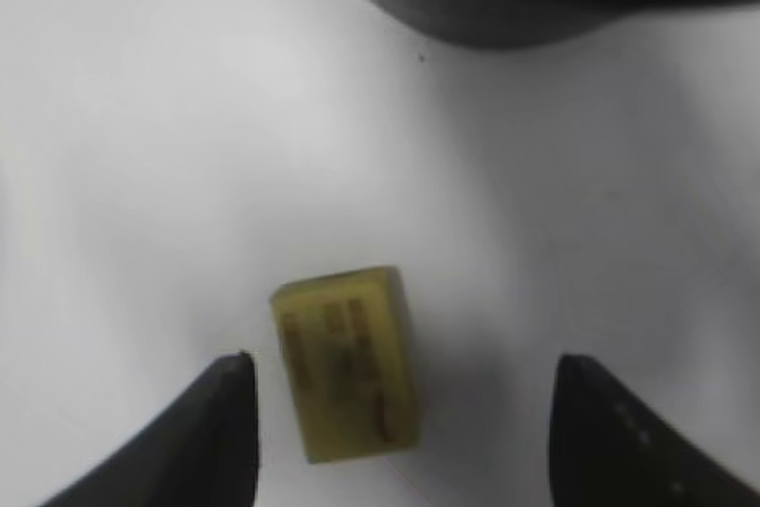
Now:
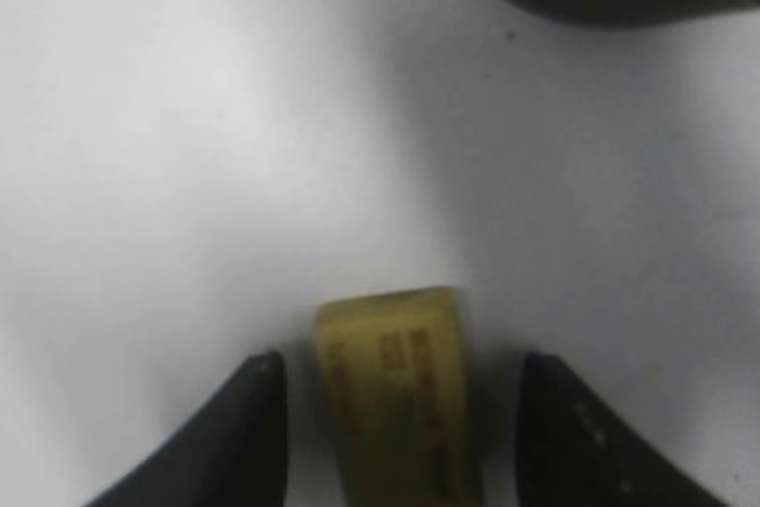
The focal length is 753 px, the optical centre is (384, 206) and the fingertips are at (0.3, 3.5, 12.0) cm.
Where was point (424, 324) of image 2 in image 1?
[360, 295]
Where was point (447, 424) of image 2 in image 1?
[384, 377]
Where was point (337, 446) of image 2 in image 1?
[294, 398]
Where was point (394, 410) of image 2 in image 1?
[338, 366]
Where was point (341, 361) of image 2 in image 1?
[294, 328]
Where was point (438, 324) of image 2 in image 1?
[373, 295]
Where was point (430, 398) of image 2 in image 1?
[368, 355]
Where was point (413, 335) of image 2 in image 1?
[351, 303]
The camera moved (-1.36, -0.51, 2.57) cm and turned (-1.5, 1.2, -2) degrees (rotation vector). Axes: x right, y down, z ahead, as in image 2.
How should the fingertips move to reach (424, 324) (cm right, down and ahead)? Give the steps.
Match in image 1: (360, 295)
Lens distortion: small
Without the rotation = (360, 295) rotated by (1.5, -1.2, 2) degrees = (342, 274)
Disparity in x = 342 - 424 = -82 px
Pixels from centre = 342 - 384 = -42 px
Depth = (focal length * move right - pixels from centre * move ahead) / disparity = (753 * (-1.36) - (-42) * 2.57) / (-82) = (-1024.08 - (-107.94)) / (-82) = -916.14 / (-82) = 11.2 cm
Right of the camera = (x - centre x) * depth / focal length = (424 - 384) * 11.2 / 753 = 0.6 cm
Down from the camera = (y - centre y) * depth / focal length = (324 - 206) * 11.2 / 753 = 1.8 cm
Offset = (right, down, depth) - fingertips = (0.6, 1.8, 11.2) - (0.3, 3.5, 12.0) = (0.3, -1.7, -0.8) cm
If I closed now, would that point be between the fingertips? no
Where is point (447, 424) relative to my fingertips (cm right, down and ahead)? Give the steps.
Match in image 1: (384, 377)
Lens distortion: small
Without the rotation = (384, 377) rotated by (1.5, -1.2, 2) degrees = (363, 356)
Disparity in x = 363 - 447 = -84 px
Pixels from centre = 363 - 384 = -21 px
Depth = (focal length * move right - pixels from centre * move ahead) / disparity = (753 * (-1.36) - (-21) * 2.57) / (-84) = (-1024.08 - (-53.97)) / (-84) = -970.11 / (-84) = 11.5 cm
Right of the camera = (x - centre x) * depth / focal length = (447 - 384) * 11.5 / 753 = 1.0 cm
Down from the camera = (y - centre y) * depth / focal length = (424 - 206) * 11.5 / 753 = 3.3 cm
Offset = (right, down, depth) - fingertips = (1.0, 3.3, 11.5) - (0.3, 3.5, 12.0) = (0.7, -0.2, -0.5) cm
If I closed now, would that point be between the fingertips? yes
